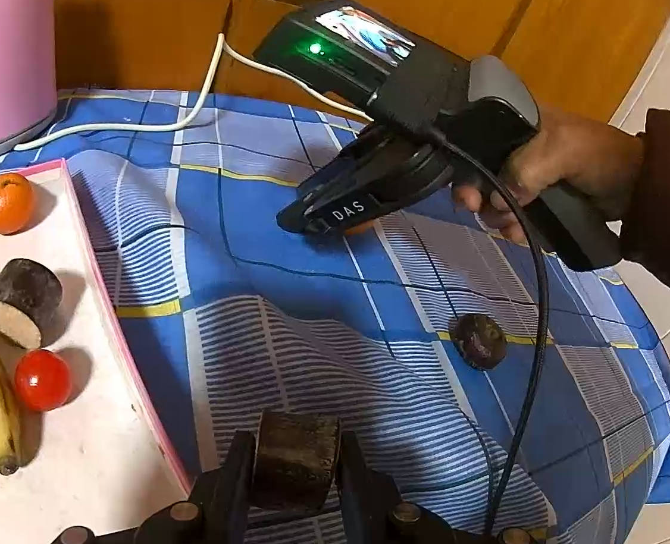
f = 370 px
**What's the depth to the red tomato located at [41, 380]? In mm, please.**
100 mm

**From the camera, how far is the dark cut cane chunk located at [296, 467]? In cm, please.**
9 cm

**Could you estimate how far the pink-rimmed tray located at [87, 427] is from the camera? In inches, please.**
4 in

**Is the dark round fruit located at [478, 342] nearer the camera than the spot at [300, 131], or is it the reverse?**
the dark round fruit located at [478, 342]

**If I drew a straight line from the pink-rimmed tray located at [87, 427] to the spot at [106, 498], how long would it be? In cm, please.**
3 cm

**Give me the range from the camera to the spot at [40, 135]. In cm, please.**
25 cm

